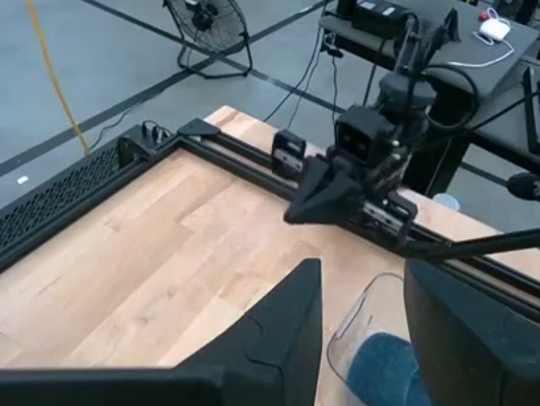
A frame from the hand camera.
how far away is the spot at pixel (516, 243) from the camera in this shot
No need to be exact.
60 cm.

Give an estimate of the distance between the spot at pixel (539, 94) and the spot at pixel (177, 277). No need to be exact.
100 cm.

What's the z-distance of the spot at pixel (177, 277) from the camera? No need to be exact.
64 cm.

